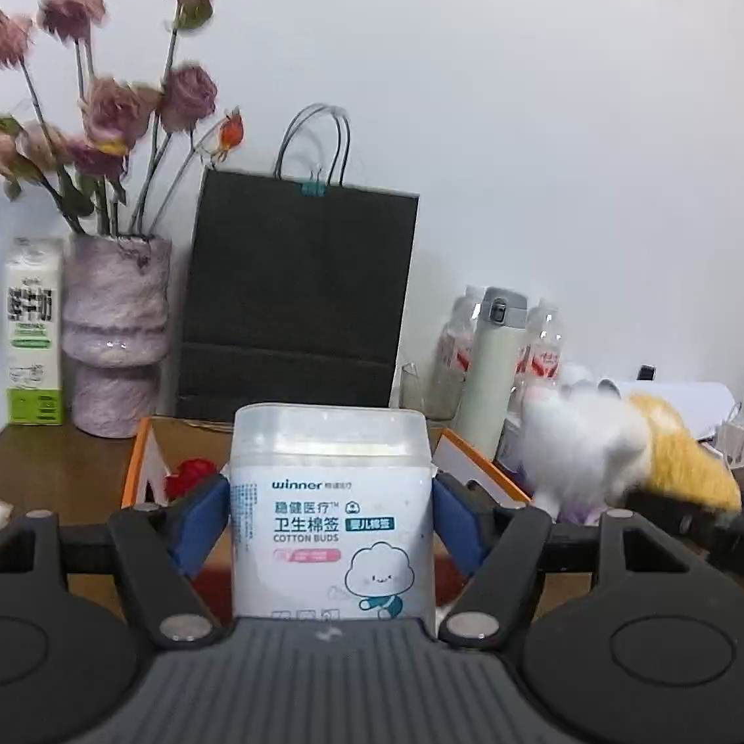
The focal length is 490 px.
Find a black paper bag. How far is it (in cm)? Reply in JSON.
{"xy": [297, 298], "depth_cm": 54.0}
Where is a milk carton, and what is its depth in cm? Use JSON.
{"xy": [34, 331], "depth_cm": 49.8}
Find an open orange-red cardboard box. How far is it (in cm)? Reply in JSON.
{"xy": [142, 456], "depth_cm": 38.8}
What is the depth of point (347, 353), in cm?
56.1
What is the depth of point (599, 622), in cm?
5.5
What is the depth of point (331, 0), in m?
0.531
